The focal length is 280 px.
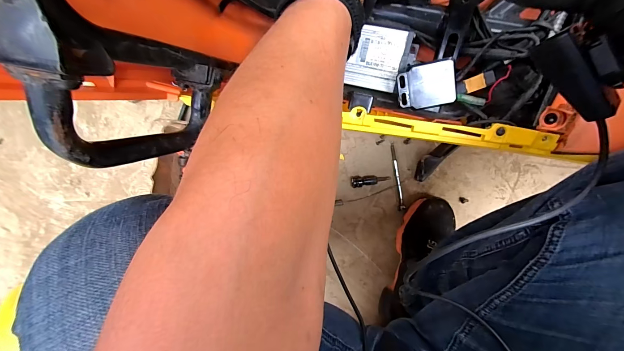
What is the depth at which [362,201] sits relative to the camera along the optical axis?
0.579m

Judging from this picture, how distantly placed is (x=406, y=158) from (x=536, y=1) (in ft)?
1.286

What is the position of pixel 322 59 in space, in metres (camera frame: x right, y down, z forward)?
(0.005, -0.061, 0.145)

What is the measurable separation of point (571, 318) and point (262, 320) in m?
0.270

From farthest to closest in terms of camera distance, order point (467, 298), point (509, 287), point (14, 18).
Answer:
point (467, 298)
point (509, 287)
point (14, 18)

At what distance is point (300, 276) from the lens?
0.101m

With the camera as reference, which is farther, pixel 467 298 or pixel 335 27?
pixel 467 298

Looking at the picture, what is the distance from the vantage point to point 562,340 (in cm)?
22.8

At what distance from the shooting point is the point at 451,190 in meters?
0.569

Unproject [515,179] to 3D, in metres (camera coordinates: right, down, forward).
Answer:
(0.407, 0.008, 0.556)

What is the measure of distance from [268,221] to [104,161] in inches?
6.15

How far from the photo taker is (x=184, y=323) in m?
0.070

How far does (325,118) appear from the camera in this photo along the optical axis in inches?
5.04

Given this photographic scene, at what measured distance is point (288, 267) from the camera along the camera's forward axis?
93 mm

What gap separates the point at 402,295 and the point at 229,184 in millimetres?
449

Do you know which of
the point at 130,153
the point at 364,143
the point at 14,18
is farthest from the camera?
the point at 364,143

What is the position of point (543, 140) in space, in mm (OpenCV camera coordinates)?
(261, -39, 314)

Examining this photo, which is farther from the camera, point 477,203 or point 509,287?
point 477,203

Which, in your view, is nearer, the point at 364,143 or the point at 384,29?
the point at 384,29

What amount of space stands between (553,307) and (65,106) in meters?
0.374

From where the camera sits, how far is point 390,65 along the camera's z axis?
319 mm

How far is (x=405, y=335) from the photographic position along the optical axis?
0.358 metres

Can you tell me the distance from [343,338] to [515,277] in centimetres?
17.4
